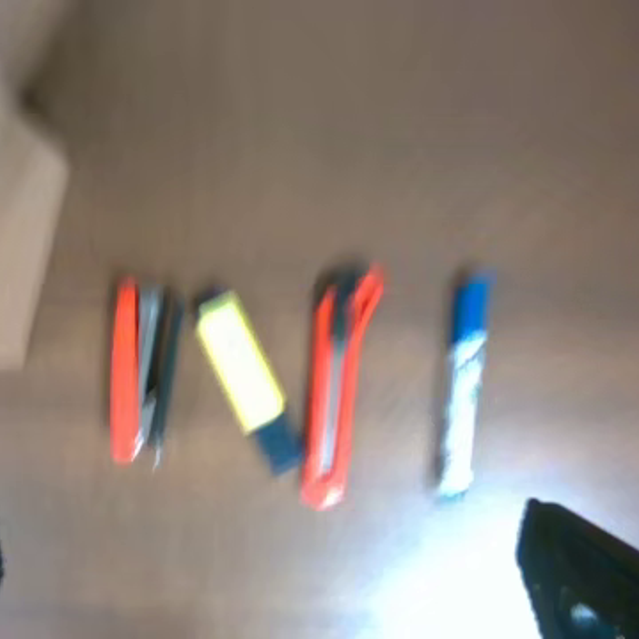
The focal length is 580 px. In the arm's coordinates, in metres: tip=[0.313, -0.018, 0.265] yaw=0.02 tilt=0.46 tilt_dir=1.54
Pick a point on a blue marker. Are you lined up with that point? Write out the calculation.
Blue marker: pixel (469, 320)
Where the gripper would land: (256, 388)
Offset right in the image ~ 0.133 m
Offset up in the image ~ 0.043 m
Image right, in the arm's axes = (cos(yaw), sin(yaw)) = (cos(0.02), sin(0.02)) = (1.000, 0.020)
Image up, in the arm's axes = (-sin(yaw), cos(yaw)) = (-0.020, 1.000)
Move = offset right * image right + offset up * image up = 0.133 * (1.000, 0.020) + 0.043 * (-0.020, 1.000) = (0.132, 0.046) m
Goal = tip + move = (0.313, -0.018) + (0.132, 0.046) = (0.445, 0.028) m
Length of the move = sqrt(0.132**2 + 0.046**2) = 0.140 m
Lined up (within 0.02 m)? 0.140 >= 0.02, so no
